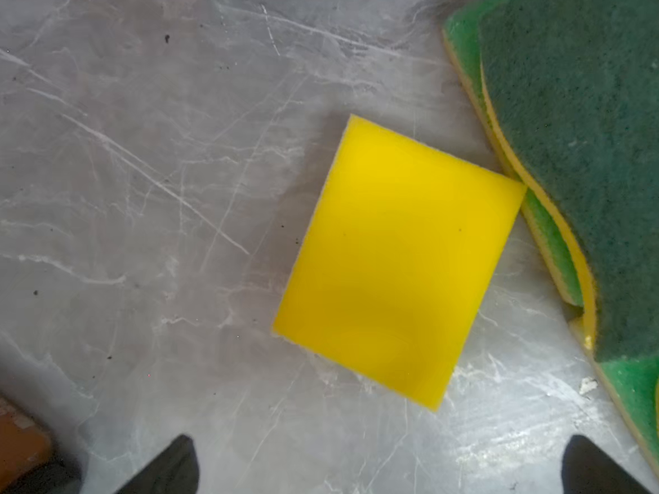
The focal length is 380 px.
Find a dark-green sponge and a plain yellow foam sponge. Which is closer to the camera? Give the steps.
Dark-green sponge: at (644, 124), depth ~ 11.0 cm
Plain yellow foam sponge: at (415, 215), depth ~ 14.5 cm
Comparison: 11.0 < 14.5
Closer: dark-green sponge
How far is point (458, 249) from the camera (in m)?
0.14
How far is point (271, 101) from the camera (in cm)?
17.5
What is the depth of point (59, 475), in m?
0.18
